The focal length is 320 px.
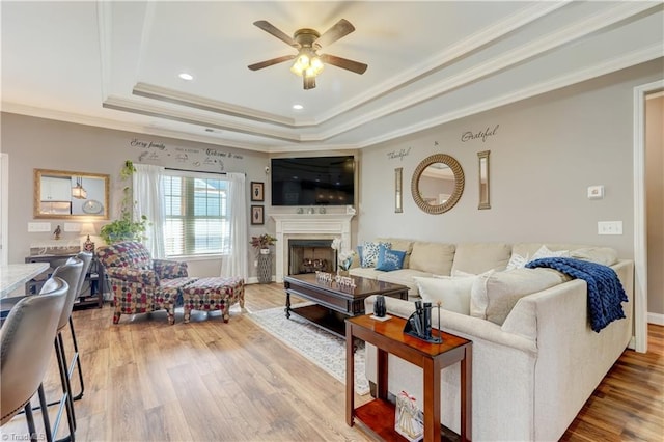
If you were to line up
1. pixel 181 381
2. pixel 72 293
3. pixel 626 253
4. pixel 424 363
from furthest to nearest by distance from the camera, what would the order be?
1. pixel 626 253
2. pixel 181 381
3. pixel 72 293
4. pixel 424 363

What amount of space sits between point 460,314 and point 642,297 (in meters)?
2.37

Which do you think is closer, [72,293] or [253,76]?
[72,293]

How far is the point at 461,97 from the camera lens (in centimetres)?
371

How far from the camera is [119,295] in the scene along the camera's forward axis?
11.6 feet

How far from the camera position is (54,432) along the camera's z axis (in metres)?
1.51

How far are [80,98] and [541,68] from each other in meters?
5.12

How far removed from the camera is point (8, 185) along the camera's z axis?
4.02 m

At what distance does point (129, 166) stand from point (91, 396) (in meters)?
3.57

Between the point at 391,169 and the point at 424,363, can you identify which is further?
the point at 391,169

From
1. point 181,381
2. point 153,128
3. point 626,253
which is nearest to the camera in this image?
point 181,381

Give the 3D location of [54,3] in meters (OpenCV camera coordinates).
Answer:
(-1.95, -1.53, 2.22)

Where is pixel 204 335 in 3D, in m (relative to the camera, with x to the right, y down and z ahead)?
(-1.32, 1.19, 3.29)

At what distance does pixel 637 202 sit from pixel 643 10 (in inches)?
60.4

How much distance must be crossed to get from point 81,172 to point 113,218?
0.74 metres

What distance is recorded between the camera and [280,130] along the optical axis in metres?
5.39

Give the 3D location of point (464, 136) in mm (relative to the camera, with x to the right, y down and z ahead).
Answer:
(1764, -1128, 4215)

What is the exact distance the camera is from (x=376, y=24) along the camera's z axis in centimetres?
261

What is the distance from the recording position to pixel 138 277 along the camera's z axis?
11.6 ft

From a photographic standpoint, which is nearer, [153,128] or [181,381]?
[181,381]

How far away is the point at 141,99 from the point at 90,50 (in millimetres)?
1228

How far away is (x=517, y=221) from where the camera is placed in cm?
368

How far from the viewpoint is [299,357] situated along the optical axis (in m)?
2.77
